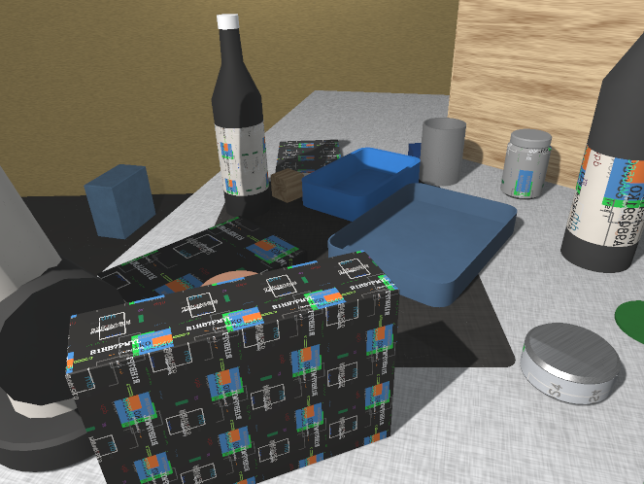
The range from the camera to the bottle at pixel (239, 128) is 0.74 metres.
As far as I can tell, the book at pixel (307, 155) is 1.03 metres from the camera.
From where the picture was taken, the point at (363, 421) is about 0.42 metres away.
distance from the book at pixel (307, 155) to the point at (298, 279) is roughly 0.69 metres
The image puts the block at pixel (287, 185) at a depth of 0.85 metres.
